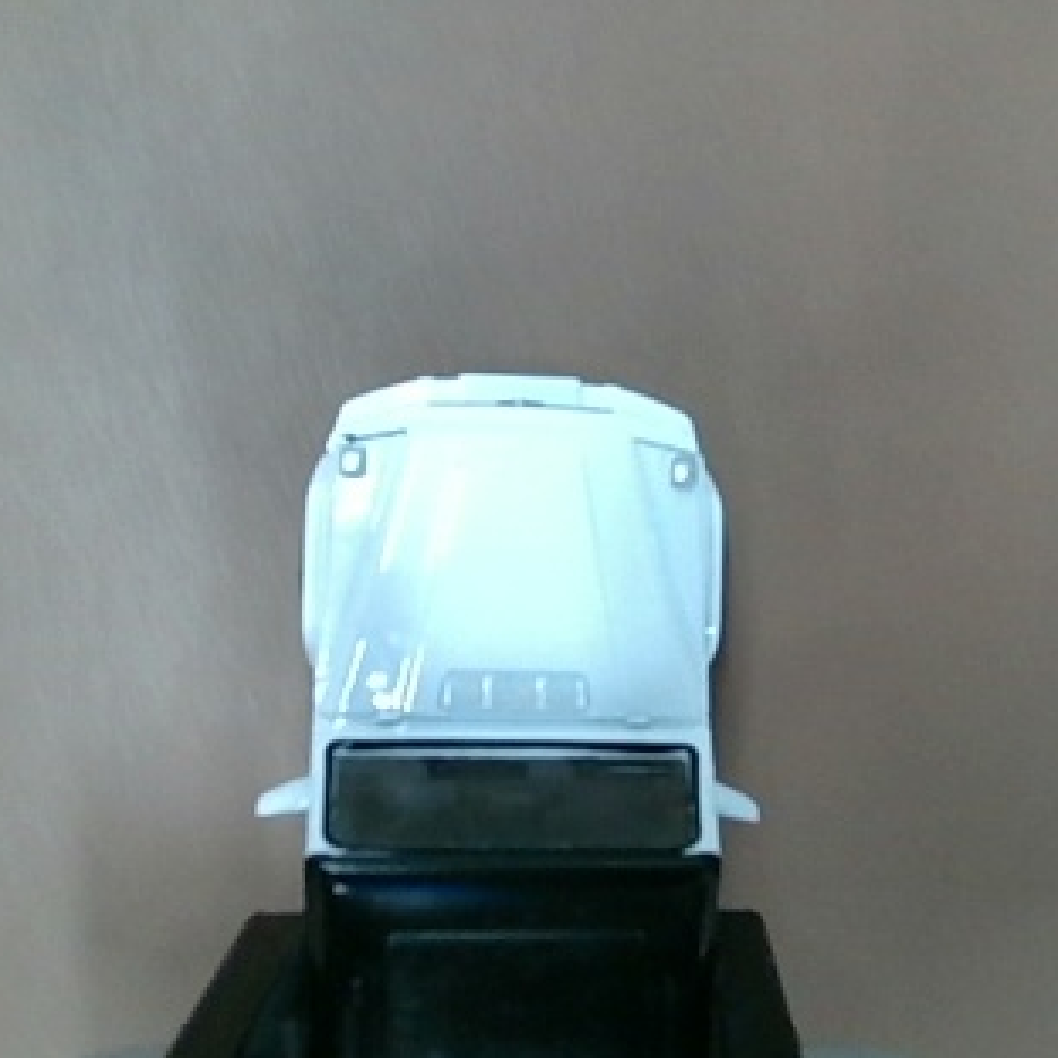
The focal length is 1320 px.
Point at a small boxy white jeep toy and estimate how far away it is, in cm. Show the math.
Location: (513, 615)
Opposite edges: (503, 377), (507, 849)
Size in pixels = sqrt((507 - 503)^2 + (849 - 377)^2) = 472 px
Physical size: about 5.4 cm
Depth = focal length * physical size / size in pixels = 1320 * 5.4 / 472 = 15.1 cm
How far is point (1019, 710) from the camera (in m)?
0.19
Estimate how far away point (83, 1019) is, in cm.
17.7
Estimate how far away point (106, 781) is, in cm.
17.7
